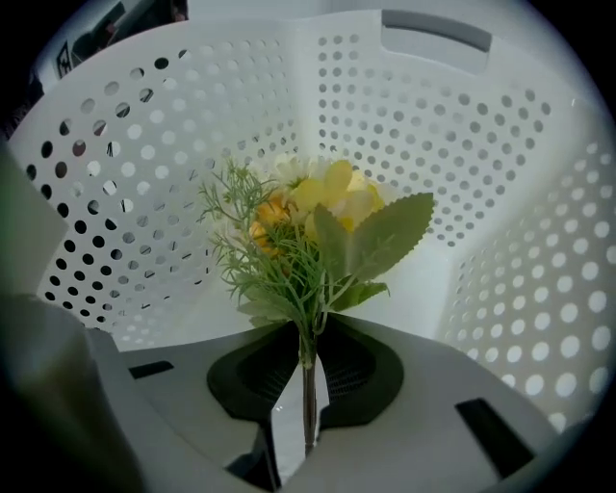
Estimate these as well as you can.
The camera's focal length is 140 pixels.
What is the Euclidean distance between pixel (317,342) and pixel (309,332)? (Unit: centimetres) roughly 1.0 cm
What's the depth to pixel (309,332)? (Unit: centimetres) roughly 9.5 cm
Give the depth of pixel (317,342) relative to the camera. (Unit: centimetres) roughly 9.4 cm
